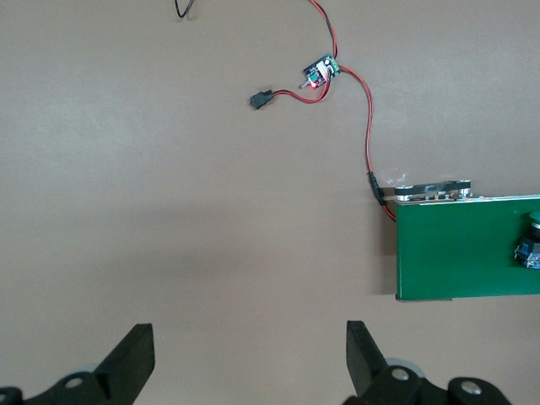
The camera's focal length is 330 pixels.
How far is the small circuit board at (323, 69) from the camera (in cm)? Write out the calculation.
Physical size ≈ 6.5 cm
Opposite edges: (300, 85), (336, 61)
Apparent size = √((336 - 300)² + (85 - 61)²) = 43 px
Distance from the camera = focal length · physical size / apparent size = 330 · 6.5 / 43 = 49.9 cm
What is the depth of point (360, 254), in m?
0.566
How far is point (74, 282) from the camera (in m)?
0.610
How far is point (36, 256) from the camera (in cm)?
60.5
